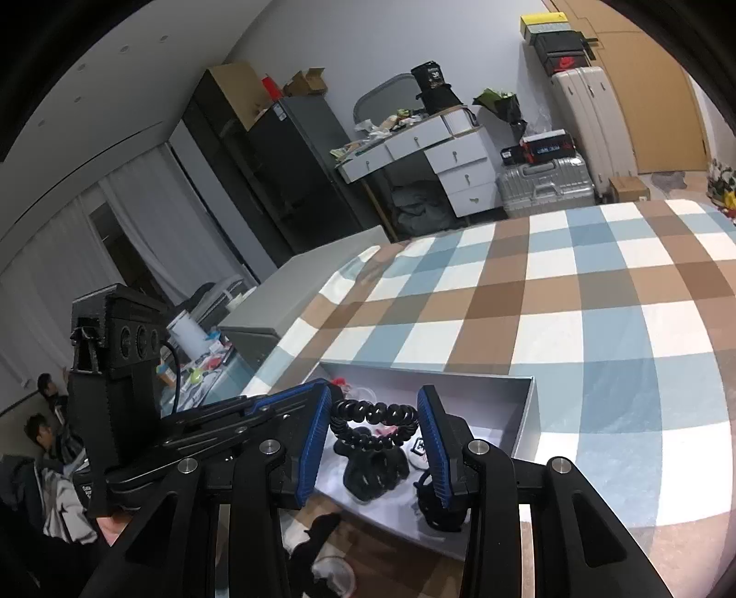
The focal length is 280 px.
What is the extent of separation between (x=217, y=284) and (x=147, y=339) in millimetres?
2048

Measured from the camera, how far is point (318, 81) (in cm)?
163.5

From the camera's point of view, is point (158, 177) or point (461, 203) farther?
point (158, 177)

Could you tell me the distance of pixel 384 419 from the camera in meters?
0.124

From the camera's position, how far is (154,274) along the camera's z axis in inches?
96.53

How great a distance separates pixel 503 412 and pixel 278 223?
2.654 meters

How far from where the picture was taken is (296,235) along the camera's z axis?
7.889 feet

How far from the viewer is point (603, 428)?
0.129 meters

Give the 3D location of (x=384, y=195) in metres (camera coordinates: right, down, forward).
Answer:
(0.072, -0.940, 2.023)

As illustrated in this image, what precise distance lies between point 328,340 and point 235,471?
14.03 inches

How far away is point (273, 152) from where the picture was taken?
1.808 metres

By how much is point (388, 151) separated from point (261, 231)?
1665mm

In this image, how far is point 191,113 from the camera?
1.835 meters

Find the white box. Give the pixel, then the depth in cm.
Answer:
(525, 414), 11.4 cm

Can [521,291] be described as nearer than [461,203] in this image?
Yes

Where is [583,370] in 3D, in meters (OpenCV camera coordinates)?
(0.158, 0.039, 0.171)

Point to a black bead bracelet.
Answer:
(375, 414)

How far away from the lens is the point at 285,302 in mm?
530

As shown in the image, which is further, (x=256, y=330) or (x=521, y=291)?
(x=256, y=330)
